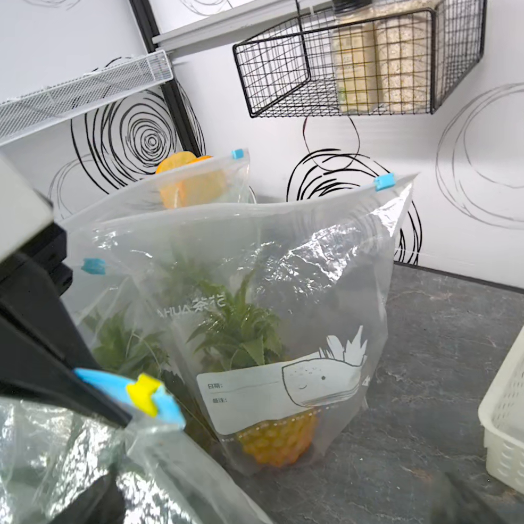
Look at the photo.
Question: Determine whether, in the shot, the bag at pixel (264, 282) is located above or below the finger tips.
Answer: above

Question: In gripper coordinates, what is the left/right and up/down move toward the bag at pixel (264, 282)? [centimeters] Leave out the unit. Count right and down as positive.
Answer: -1.3, 4.4

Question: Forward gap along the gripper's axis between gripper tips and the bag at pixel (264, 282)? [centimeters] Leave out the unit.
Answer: 20.9

